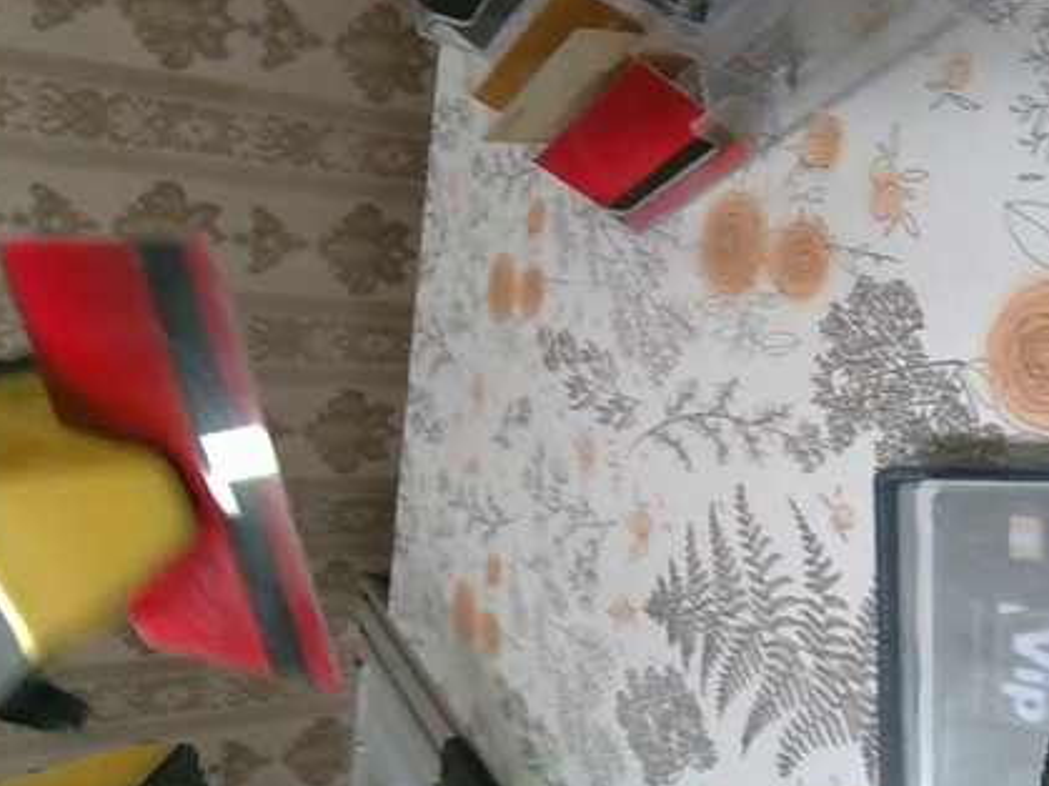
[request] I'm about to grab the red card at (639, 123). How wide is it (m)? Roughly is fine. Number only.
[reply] 0.04
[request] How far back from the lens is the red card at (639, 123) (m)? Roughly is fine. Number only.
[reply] 0.37
